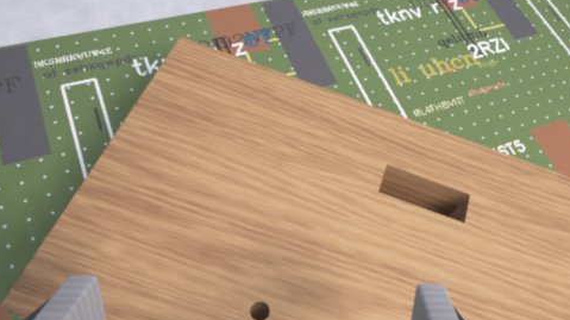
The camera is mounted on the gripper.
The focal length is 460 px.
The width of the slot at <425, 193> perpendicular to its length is 0.6 in.
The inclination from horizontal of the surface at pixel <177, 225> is 0°.
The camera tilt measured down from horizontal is 59°.
